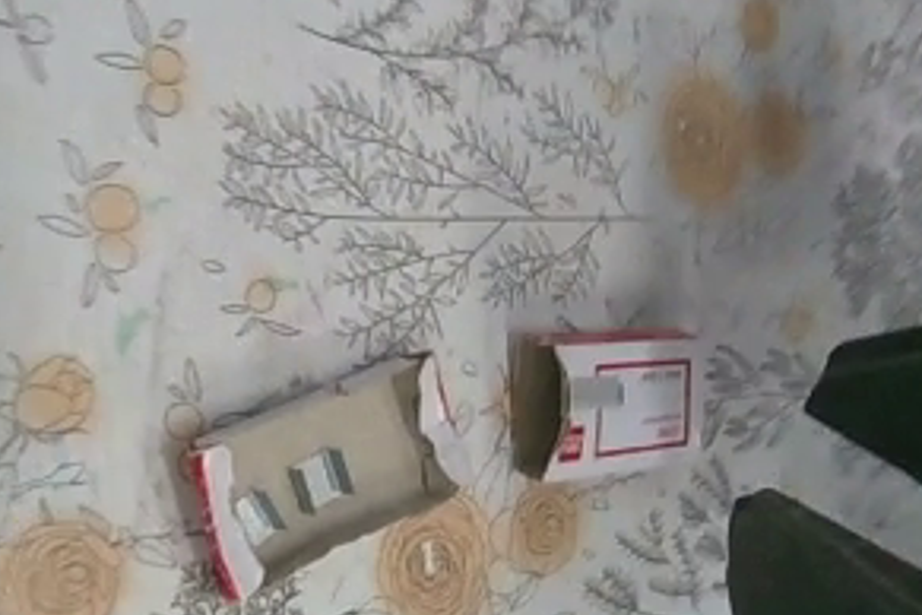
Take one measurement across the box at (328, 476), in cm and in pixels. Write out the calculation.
Real size ~ 3.8 cm
Opposite edges: (297, 400), (353, 538)
Apparent size = sqrt((353 - 297)**2 + (538 - 400)**2) = 149 px
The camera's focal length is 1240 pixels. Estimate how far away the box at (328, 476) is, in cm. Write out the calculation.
Distance from the camera = focal length * real size / apparent size = 1240 * 3.8 / 149 = 31.6 cm
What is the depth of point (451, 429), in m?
0.33
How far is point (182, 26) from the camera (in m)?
0.29
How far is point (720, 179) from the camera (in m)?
0.41
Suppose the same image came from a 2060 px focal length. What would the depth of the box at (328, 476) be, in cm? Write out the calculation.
Distance from the camera = focal length * real size / apparent size = 2060 * 3.8 / 149 = 52.5 cm
